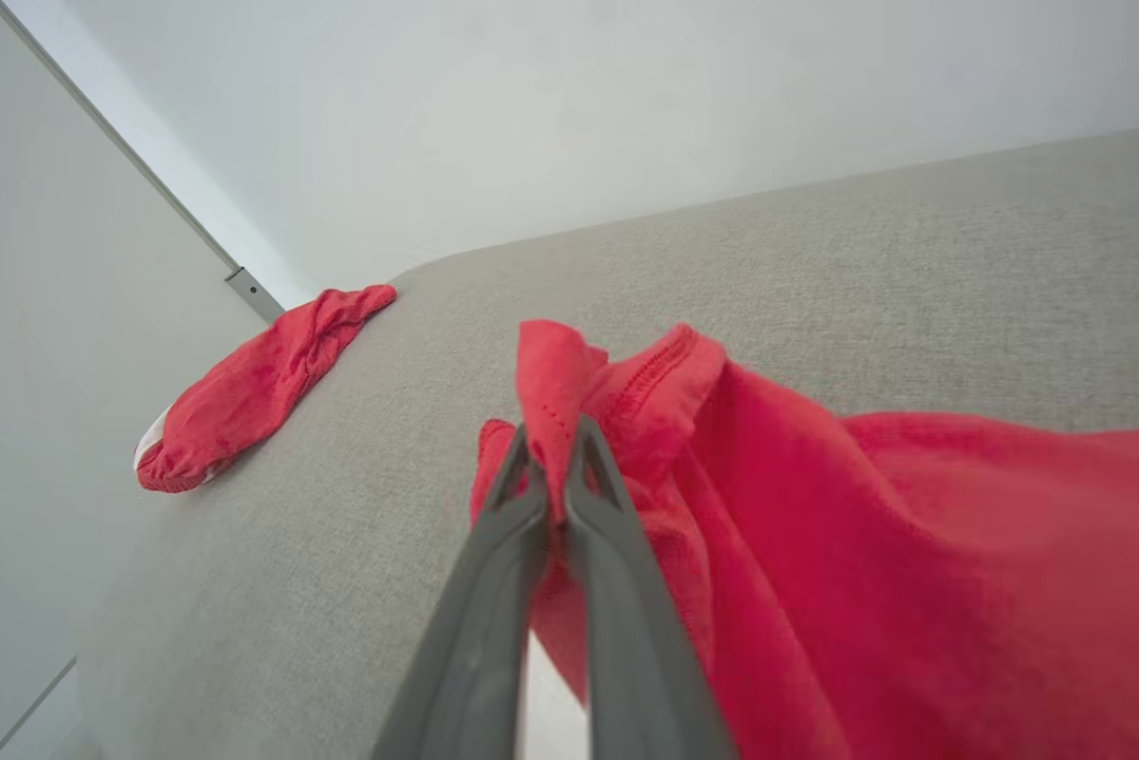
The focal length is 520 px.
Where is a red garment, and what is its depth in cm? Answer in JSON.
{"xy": [230, 410], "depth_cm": 39.4}
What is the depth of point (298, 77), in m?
0.682
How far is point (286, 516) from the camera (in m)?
0.305
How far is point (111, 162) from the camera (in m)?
0.858
